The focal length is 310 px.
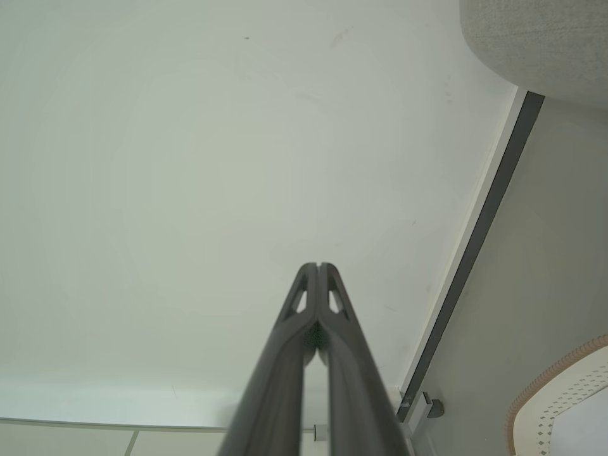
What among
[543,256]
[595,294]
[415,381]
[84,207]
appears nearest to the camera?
[595,294]

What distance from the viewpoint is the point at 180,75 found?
1.936 feet

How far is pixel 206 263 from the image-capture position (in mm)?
785

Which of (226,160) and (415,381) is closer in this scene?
(226,160)

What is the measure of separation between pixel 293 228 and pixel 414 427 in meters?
0.74

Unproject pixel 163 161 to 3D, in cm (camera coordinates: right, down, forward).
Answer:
(-29.1, -13.7, 66.5)

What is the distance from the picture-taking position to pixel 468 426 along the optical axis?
738mm

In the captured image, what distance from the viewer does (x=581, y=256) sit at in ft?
1.61

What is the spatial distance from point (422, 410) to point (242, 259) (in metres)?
0.69

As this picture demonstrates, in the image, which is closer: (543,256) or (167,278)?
(543,256)

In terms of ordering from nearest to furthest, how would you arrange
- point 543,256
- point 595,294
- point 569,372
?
point 569,372, point 595,294, point 543,256

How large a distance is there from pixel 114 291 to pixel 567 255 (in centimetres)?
102.8

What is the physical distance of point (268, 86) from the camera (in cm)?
59.9

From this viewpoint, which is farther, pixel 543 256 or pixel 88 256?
pixel 88 256

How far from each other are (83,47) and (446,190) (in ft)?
2.49

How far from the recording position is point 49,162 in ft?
2.17

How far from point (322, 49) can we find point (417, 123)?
0.23 meters

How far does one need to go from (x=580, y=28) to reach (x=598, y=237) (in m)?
0.43

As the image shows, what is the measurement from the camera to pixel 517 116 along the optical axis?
1.992 ft

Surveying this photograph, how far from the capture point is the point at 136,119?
2.052 feet

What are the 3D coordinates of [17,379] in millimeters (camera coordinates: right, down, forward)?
(-937, 492, 979)

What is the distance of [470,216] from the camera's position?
716mm

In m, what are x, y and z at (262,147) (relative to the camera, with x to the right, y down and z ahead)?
(-0.085, -0.163, 0.652)
